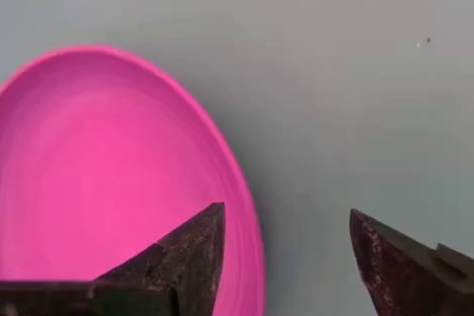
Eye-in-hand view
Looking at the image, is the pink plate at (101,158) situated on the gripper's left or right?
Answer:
Left
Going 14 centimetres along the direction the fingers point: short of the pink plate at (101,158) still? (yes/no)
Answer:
No
